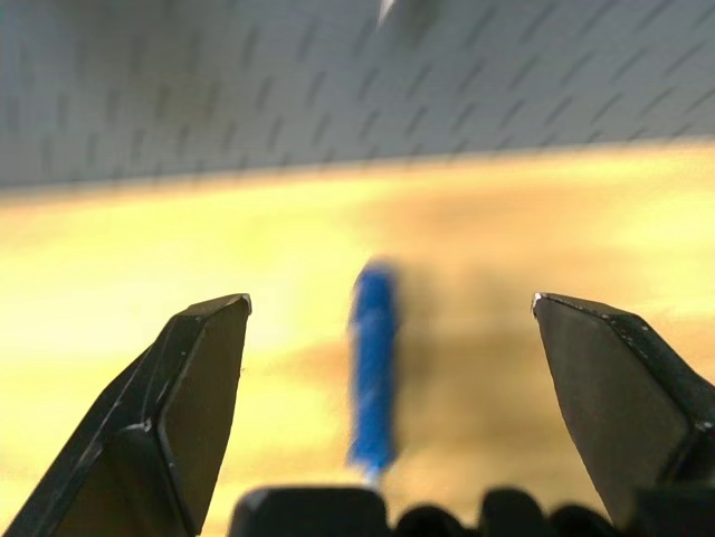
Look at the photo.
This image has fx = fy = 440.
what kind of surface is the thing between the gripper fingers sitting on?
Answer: a light, wood-looking surface
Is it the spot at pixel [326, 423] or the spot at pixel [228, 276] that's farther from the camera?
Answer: spot at pixel [228, 276]
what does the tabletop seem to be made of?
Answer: wood, by the look of it
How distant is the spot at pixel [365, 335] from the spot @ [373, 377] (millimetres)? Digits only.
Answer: 19
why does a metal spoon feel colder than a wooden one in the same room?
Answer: metal conducts heat away from your hand faster than wood does.
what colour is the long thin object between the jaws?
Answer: it's blue.
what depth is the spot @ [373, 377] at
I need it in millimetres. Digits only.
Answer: 184
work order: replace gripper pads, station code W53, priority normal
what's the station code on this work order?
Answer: W53
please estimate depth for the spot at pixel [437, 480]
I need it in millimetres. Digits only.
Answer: 176
